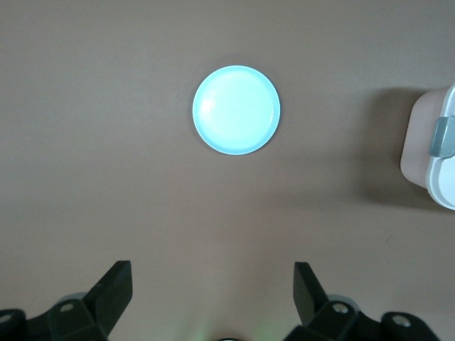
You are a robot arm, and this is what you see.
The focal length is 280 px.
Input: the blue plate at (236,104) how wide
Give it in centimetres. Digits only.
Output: 18.4
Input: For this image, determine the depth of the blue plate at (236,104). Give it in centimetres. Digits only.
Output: 59.1
